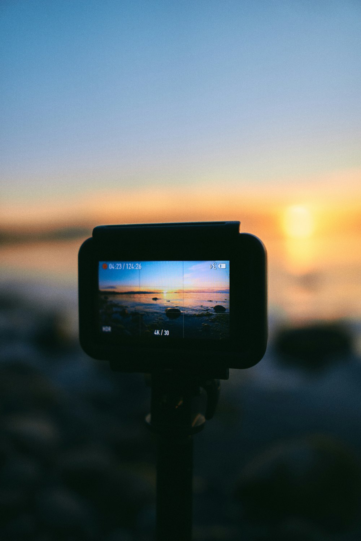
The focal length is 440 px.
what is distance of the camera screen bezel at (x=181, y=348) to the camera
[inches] 6.2
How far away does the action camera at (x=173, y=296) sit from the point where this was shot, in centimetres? 15.8
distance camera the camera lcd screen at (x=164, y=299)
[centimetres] 15.9
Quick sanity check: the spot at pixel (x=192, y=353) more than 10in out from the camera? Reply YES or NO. NO
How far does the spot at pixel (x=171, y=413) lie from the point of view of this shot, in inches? 6.7
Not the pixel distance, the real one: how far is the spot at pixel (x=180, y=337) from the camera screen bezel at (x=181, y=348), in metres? 0.004
